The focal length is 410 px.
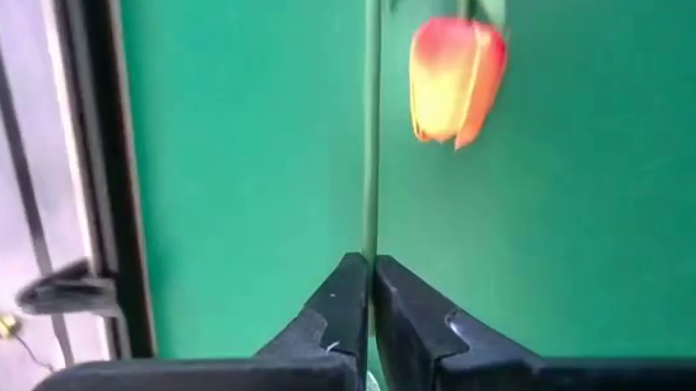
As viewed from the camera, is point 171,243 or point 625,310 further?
point 171,243

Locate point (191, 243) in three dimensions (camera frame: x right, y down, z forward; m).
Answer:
(-0.091, 0.028, 0.237)

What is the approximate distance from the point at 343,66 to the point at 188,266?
14.9 centimetres

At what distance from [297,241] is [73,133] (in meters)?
0.14

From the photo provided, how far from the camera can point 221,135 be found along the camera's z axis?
21.1 centimetres

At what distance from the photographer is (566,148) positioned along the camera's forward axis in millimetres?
169

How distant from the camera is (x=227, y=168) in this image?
0.22 metres

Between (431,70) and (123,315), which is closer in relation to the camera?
(431,70)

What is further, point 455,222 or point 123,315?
point 123,315

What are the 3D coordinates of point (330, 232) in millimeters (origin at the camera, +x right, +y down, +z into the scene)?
(-9, 19, 209)

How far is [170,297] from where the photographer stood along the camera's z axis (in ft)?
0.83

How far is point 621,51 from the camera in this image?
15.4 cm

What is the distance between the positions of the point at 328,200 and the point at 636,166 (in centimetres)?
12.9

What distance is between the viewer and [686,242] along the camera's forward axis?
6.57 inches

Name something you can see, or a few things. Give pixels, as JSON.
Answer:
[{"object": "thin green stem", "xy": [369, 122]}]

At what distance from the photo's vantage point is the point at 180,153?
0.725ft

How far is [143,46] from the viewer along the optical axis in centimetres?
20.8

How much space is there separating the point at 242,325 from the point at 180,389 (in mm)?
225
